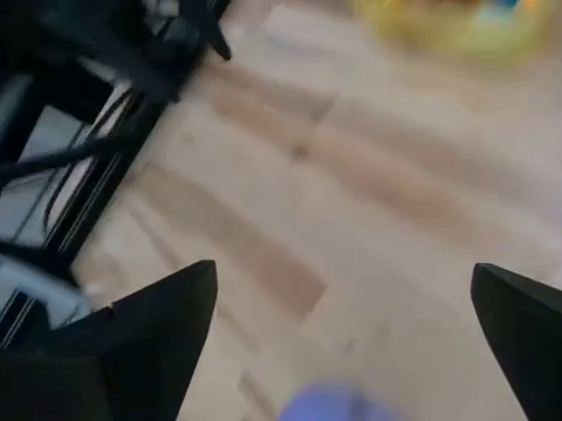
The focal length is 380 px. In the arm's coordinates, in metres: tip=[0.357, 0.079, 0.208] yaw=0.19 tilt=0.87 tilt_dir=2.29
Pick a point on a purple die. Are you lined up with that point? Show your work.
Purple die: pixel (334, 402)
Spot straight below the gripper: (476, 325)
Gap right in the image ≈ -0.122 m
Gap up in the image ≈ -0.058 m
Image right, in the arm's axes = (cos(yaw), sin(yaw)) = (cos(0.19), sin(0.19)) = (0.982, 0.189)
Image up, in the arm's axes = (-sin(yaw), cos(yaw)) = (-0.189, 0.982)
Move = gap right × image right + gap up × image up = -0.122 × (0.982, 0.189) + (-0.058) × (-0.189, 0.982) = (-0.109, -0.080) m
Target = tip + move = (0.357, 0.079) + (-0.109, -0.080) = (0.248, -0.001) m
Distance to move = √((-0.109)² + (-0.080)²) = 0.135 m
Lined up (within 0.02 m)? 0.135 ≥ 0.02, so no
